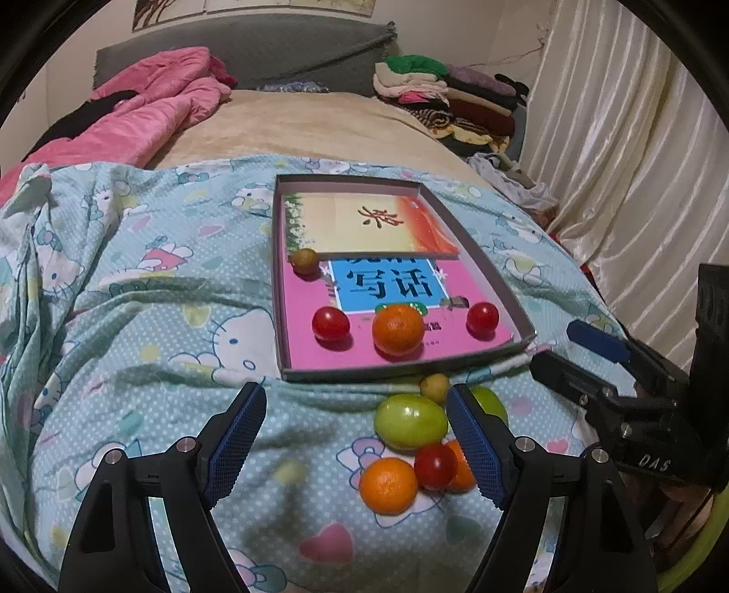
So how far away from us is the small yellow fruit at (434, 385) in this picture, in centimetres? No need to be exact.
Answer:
19 cm, roughly.
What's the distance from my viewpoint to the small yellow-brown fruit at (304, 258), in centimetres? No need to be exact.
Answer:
Approximately 25 cm.
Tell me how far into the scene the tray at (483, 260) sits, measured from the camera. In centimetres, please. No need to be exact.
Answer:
Depth: 30 cm.
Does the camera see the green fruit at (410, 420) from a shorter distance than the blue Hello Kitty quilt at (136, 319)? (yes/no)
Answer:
Yes
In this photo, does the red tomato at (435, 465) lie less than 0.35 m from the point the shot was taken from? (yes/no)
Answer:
Yes
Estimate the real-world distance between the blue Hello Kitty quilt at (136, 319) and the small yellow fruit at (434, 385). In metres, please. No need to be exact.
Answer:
Close to 0.26 m.
